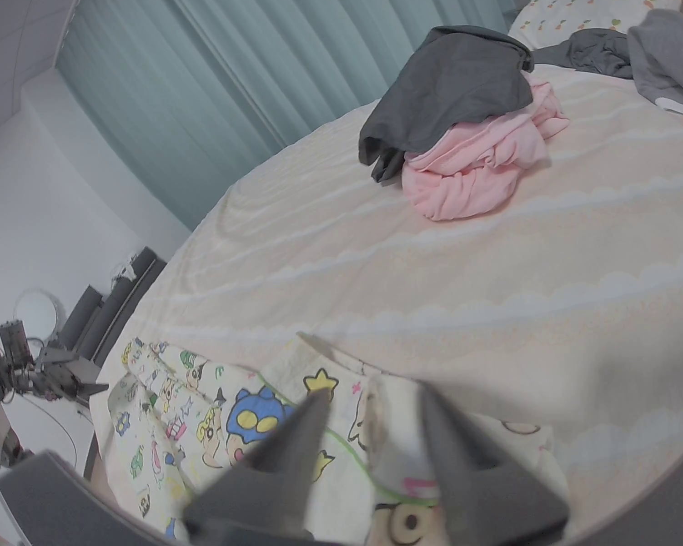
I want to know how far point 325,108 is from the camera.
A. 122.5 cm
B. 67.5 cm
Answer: A
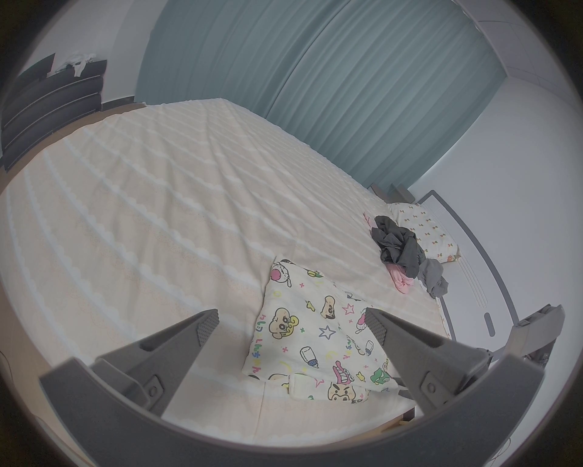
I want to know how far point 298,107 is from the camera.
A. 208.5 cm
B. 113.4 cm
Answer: B
